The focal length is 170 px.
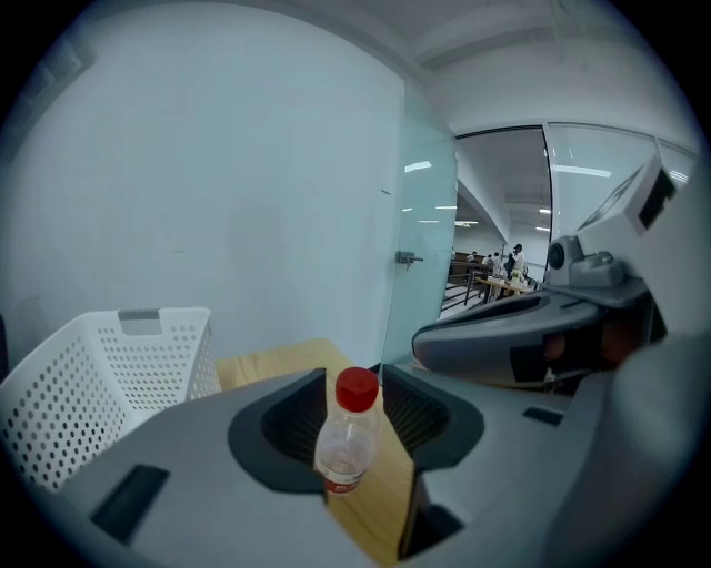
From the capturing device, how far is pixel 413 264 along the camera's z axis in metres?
1.171

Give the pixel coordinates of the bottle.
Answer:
(347, 436)

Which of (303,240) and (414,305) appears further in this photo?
(414,305)

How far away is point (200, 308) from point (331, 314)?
0.766 m

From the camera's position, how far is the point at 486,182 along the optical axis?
269.6cm

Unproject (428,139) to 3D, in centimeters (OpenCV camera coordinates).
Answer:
(59.9, -121.0, 105.6)

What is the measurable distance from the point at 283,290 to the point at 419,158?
4.339 ft

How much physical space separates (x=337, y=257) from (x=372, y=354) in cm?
84.9

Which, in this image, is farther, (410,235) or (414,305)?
(414,305)

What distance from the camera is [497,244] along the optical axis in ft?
13.726

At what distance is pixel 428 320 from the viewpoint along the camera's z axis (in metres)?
1.538

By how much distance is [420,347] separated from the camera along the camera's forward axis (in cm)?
10.3

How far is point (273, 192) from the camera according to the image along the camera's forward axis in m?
0.614

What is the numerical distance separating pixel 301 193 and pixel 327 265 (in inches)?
14.66

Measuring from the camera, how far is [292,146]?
1.950 feet

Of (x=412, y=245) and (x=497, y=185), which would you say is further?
(x=497, y=185)

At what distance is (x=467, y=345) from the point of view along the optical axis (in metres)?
0.081

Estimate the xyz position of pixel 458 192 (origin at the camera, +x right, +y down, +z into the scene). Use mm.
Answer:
(1812, -1649, 2467)
